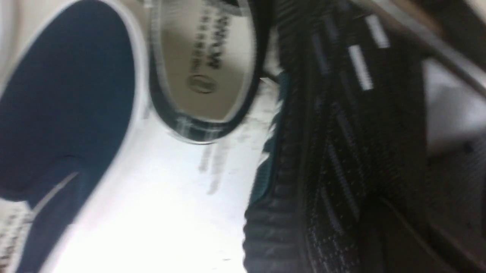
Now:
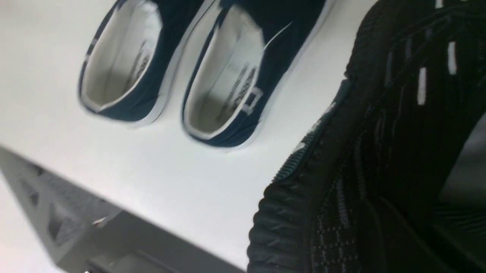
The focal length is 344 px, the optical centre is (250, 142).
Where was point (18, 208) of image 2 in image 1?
out of view
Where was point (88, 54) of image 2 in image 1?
out of view
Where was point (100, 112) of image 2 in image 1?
out of view
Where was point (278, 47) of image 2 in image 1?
[58, 202]
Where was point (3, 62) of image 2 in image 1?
out of view
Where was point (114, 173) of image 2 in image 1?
out of view
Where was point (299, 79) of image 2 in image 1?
[101, 212]
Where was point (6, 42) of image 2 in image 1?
out of view
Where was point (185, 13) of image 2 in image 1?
out of view
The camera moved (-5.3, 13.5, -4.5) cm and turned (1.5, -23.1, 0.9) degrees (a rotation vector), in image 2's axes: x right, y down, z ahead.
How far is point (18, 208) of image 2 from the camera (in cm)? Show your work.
Same point in image 1: out of view, so can't triangulate
Depth by eye ~ 51.1 cm
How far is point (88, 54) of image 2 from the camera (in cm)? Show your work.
Same point in image 1: out of view, so can't triangulate
Depth by eye ~ 34.7 cm
